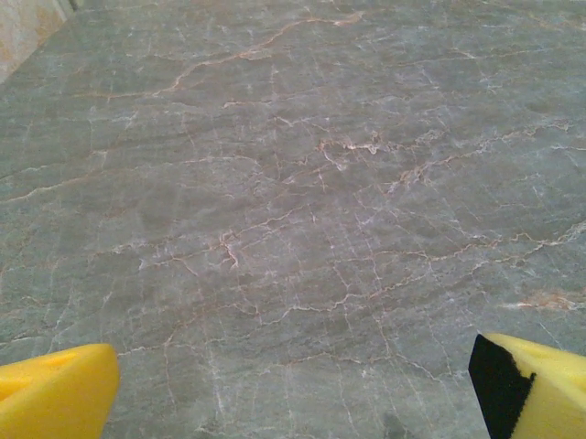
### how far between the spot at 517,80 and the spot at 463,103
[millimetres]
54 millimetres.

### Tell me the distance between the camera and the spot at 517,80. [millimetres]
264 millimetres.

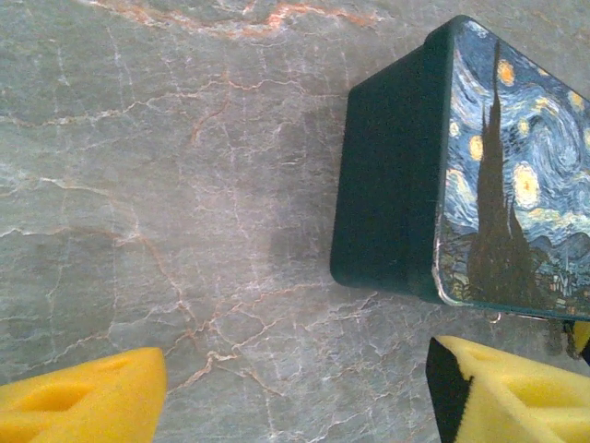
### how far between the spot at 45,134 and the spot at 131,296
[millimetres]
74 millimetres.

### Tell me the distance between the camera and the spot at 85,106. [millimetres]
150 millimetres.

